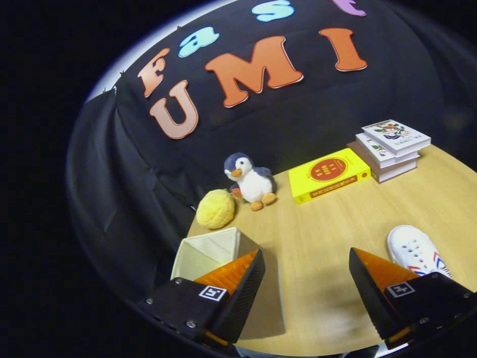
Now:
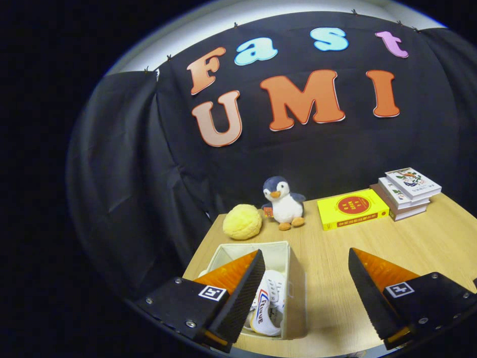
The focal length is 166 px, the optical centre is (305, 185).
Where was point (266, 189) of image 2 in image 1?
[226, 170]
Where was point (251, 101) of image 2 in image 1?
[200, 85]
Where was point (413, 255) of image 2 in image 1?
[405, 225]
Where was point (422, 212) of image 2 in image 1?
[411, 169]
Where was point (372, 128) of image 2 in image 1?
[337, 84]
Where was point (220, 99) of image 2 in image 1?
[171, 93]
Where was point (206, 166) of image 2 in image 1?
[177, 160]
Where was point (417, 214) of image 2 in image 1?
[405, 173]
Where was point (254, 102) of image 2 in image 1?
[203, 86]
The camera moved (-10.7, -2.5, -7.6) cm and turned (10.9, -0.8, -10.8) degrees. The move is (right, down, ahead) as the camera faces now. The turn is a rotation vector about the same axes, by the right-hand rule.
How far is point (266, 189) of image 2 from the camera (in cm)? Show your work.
In image 1: (226, 170)
Lens distortion: too large to triangulate
Depth by eye ≈ 59.3 cm
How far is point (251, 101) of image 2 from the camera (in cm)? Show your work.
In image 1: (200, 85)
Lens distortion: too large to triangulate
Depth by eye ≈ 67.1 cm
